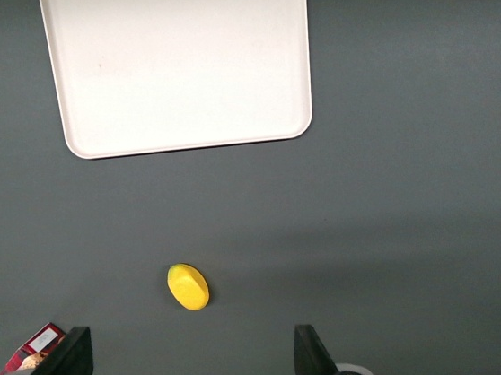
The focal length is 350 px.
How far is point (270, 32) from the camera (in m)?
0.505
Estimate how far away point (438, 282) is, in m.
0.573
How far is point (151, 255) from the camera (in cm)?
58.8
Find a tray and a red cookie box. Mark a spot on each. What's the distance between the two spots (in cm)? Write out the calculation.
Tray: at (182, 73), depth ~ 52.2 cm
Red cookie box: at (36, 347), depth ~ 56.3 cm
Offset in the image plane ~ 49.3 cm
Depth offset = 56.3 - 52.2 = 4.1 cm
Distance = sqrt(offset in the image plane**2 + depth offset**2) = sqrt(49.3**2 + 4.1**2) = 49.5 cm
